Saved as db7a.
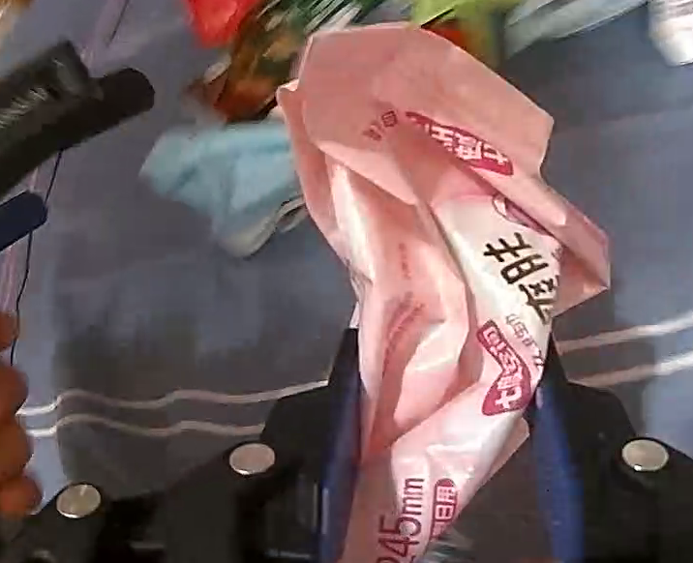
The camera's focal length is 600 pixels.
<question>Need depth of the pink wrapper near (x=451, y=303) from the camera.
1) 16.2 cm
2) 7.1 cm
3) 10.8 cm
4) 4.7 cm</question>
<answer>3)</answer>
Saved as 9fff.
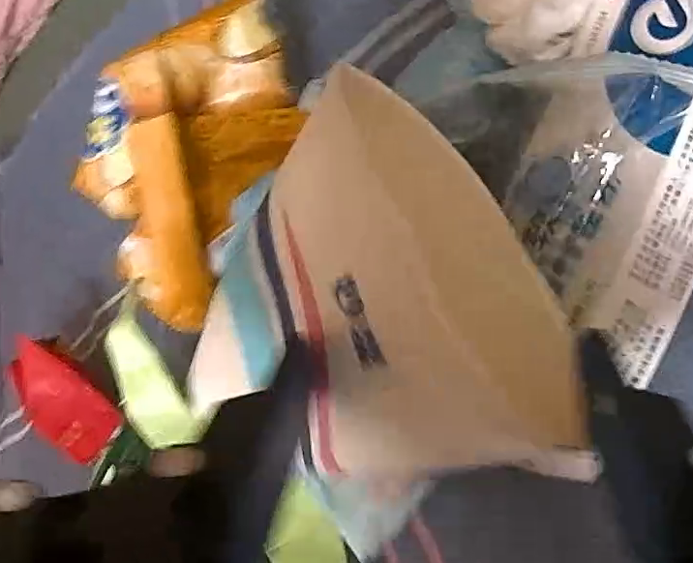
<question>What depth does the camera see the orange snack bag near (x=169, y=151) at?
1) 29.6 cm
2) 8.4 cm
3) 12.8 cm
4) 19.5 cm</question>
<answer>4)</answer>
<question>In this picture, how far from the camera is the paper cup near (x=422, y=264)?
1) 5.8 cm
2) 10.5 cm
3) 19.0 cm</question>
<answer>2)</answer>
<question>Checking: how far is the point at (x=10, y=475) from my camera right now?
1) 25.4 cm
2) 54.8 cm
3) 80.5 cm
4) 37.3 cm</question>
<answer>4)</answer>
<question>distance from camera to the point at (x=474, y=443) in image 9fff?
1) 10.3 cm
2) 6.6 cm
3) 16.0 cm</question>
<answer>1)</answer>
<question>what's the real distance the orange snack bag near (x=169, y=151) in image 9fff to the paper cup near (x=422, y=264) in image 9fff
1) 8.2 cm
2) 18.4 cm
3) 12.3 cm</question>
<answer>3)</answer>
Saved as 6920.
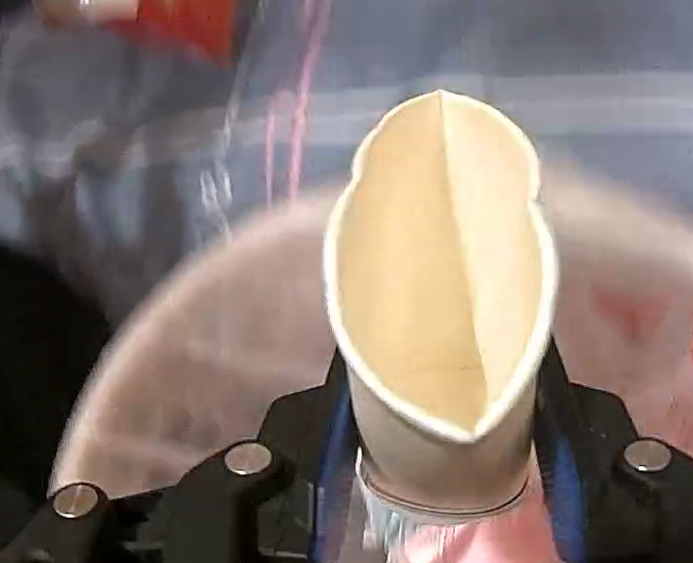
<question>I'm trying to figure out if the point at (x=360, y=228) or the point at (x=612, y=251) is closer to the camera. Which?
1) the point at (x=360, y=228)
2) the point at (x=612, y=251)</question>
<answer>1)</answer>
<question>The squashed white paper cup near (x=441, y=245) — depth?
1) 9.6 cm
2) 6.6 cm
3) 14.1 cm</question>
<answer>1)</answer>
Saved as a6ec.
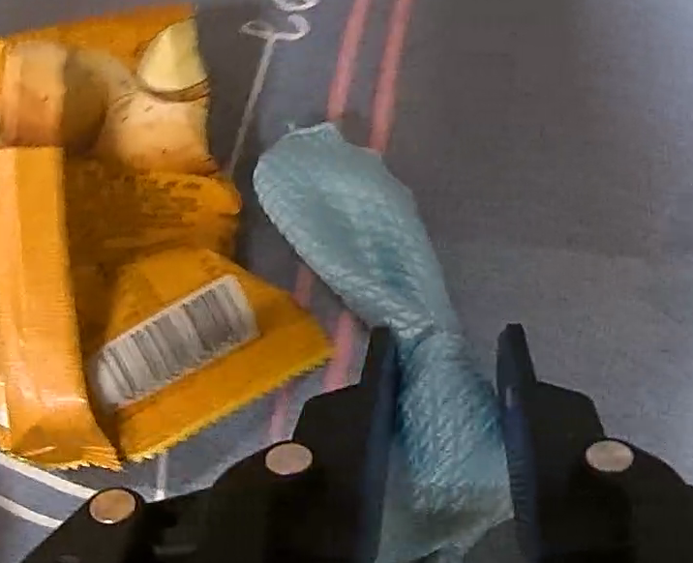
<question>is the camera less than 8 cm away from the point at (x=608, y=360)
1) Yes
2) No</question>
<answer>2)</answer>
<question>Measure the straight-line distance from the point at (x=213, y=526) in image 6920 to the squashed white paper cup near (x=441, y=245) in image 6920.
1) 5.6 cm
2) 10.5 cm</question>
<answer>1)</answer>
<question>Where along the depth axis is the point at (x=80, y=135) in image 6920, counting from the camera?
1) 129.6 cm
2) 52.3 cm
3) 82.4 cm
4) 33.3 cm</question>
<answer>4)</answer>
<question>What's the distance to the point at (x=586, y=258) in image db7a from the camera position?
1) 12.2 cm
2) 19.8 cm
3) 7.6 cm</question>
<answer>1)</answer>
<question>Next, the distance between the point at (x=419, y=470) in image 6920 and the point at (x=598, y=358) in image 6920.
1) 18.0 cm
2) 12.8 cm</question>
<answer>2)</answer>
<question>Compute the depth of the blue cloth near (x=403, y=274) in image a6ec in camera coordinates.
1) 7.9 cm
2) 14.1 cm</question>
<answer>2)</answer>
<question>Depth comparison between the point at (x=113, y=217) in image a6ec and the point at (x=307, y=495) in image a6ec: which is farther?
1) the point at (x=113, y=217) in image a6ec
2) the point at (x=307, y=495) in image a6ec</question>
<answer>1)</answer>
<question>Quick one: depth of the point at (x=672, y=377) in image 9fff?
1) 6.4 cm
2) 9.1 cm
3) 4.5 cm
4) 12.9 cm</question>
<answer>4)</answer>
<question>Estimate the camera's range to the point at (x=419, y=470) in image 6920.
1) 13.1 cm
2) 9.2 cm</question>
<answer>2)</answer>
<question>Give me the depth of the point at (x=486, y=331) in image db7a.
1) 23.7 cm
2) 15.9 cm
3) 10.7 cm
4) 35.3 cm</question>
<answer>3)</answer>
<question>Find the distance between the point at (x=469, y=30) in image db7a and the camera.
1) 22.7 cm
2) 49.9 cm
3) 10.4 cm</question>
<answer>1)</answer>
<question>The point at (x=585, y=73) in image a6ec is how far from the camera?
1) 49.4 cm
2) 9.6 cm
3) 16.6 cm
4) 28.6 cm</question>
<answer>3)</answer>
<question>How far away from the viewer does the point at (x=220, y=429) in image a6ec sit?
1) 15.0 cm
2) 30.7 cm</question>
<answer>1)</answer>
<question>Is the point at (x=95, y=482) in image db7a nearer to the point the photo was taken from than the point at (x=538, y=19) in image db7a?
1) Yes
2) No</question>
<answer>2)</answer>
